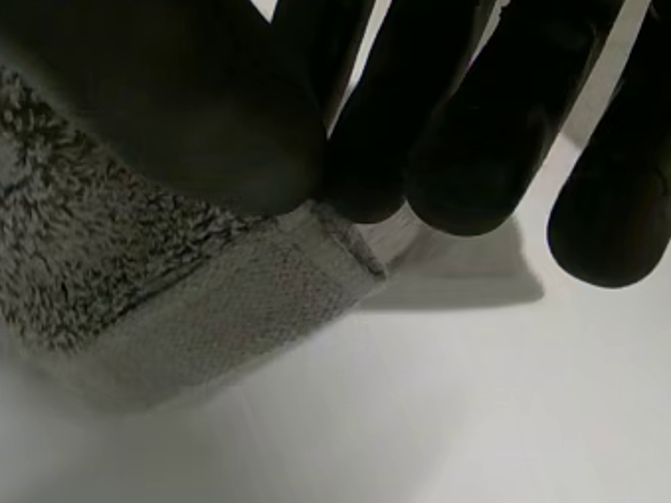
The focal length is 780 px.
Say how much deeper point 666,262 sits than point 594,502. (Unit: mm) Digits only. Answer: 311
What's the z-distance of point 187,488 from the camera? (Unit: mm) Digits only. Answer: 209
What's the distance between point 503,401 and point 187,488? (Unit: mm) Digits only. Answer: 157
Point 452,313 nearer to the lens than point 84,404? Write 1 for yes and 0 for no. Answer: 0
